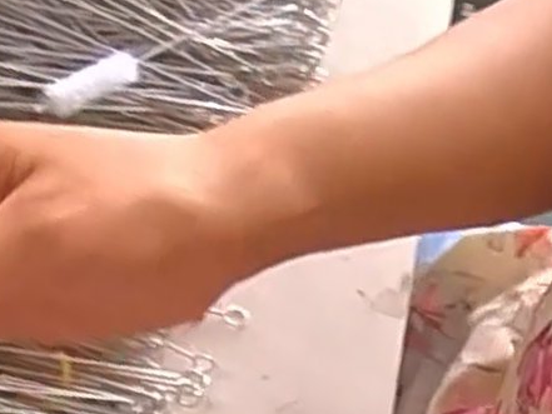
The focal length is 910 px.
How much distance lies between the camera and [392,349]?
0.42 metres

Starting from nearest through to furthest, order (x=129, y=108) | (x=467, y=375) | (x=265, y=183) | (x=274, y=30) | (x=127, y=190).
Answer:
1. (x=127, y=190)
2. (x=265, y=183)
3. (x=467, y=375)
4. (x=129, y=108)
5. (x=274, y=30)

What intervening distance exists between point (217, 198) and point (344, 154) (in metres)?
0.05

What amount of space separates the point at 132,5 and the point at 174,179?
24.2 cm

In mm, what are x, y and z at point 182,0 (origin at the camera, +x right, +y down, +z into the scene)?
(-48, -105, 463)

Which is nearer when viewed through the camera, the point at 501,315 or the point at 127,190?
the point at 127,190

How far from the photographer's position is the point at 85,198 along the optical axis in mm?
212

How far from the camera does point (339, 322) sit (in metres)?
0.42

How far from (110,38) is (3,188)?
237 millimetres

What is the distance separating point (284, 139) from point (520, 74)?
0.10 metres

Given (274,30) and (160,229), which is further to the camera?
(274,30)

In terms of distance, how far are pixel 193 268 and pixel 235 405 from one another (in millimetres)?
176

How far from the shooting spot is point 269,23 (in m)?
0.48

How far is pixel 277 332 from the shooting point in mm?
418

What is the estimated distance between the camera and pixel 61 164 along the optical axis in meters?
0.22

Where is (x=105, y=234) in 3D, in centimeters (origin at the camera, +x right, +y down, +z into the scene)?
(-4.0, 0.6, 21.4)

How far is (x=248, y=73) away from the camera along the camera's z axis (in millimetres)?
459

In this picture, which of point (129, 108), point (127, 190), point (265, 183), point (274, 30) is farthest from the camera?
point (274, 30)

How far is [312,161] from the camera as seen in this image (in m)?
0.26

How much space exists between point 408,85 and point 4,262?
141mm

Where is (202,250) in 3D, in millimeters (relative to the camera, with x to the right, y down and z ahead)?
(-19, 11, 236)

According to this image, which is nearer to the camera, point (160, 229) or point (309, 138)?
point (160, 229)

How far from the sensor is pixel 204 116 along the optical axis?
1.439 ft
